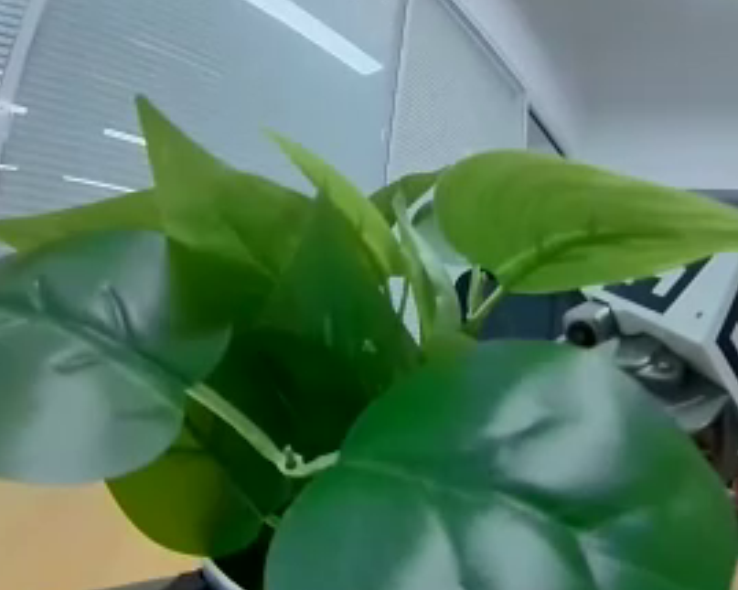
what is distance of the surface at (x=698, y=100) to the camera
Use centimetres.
around 247.6 cm
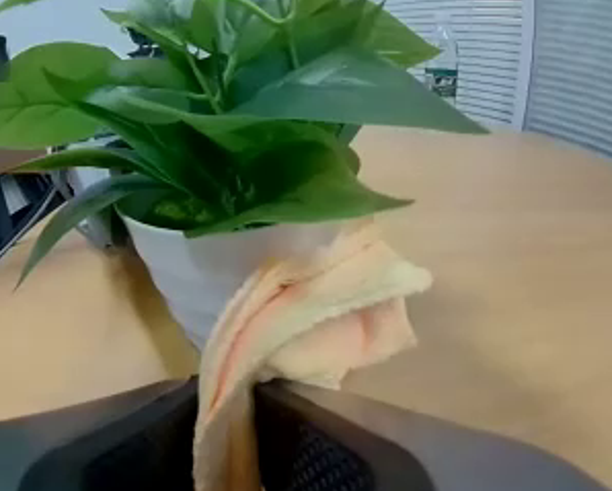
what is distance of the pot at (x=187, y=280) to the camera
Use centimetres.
around 11.9 cm
